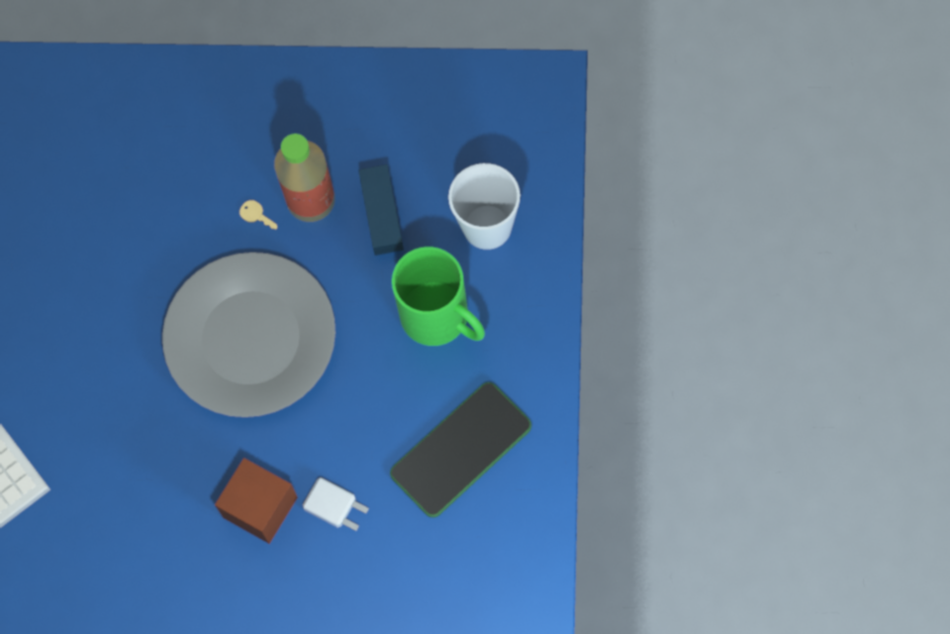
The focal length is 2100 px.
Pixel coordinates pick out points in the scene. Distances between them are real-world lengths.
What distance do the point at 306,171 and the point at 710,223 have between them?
1.023m

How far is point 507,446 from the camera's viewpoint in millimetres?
2337

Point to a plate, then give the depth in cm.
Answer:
(248, 335), 239.8 cm

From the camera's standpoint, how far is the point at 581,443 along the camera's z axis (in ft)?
10.152

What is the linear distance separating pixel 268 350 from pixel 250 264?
104mm

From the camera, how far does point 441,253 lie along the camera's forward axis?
231.1 centimetres

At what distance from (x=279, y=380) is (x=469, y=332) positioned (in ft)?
0.728

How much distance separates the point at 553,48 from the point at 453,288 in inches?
39.21

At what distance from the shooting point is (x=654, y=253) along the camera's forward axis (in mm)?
3188

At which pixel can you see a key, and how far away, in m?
(254, 214), 2.448 m

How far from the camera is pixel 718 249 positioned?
3185 mm

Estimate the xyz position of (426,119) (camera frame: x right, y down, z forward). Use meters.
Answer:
(-0.058, -0.233, 2.482)

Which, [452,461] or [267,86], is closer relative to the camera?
[452,461]

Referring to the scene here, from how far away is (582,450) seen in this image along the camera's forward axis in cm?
309.1

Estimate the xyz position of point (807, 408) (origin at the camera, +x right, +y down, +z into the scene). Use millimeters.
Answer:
(489, 135, 3097)

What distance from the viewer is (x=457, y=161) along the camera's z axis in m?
2.462

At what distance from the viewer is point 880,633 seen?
2983 millimetres
